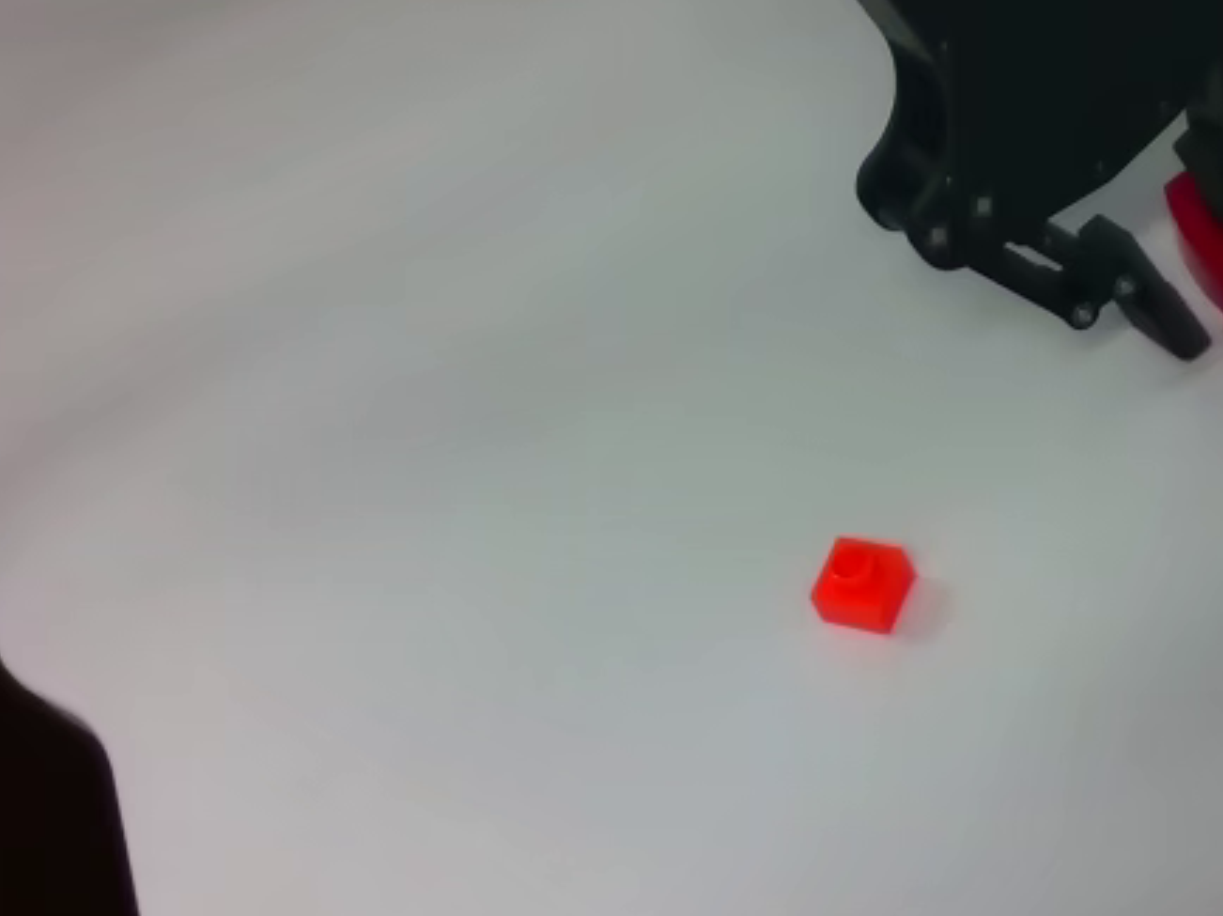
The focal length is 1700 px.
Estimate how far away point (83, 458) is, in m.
0.475
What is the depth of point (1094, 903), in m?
0.297
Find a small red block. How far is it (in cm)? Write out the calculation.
Pixel: (869, 576)
Edges: (822, 575), (907, 594)
Apparent span = sqrt((907 - 822)**2 + (594 - 575)**2) = 87 px
Real span ~ 1.8 cm
Distance from the camera = focal length * real span / apparent span = 1700 * 1.8 / 87 = 35.2 cm
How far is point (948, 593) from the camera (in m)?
0.346
